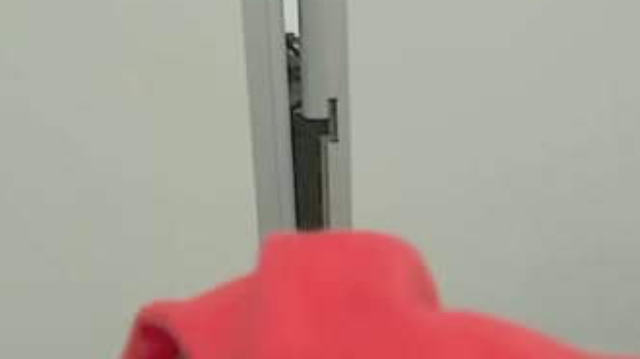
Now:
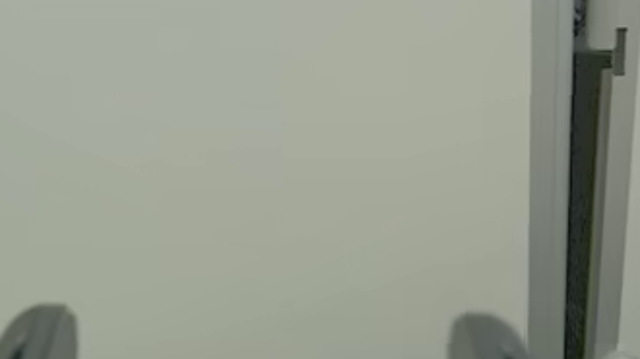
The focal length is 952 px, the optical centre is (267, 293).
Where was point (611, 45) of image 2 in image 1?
[325, 114]
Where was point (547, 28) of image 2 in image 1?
[264, 96]
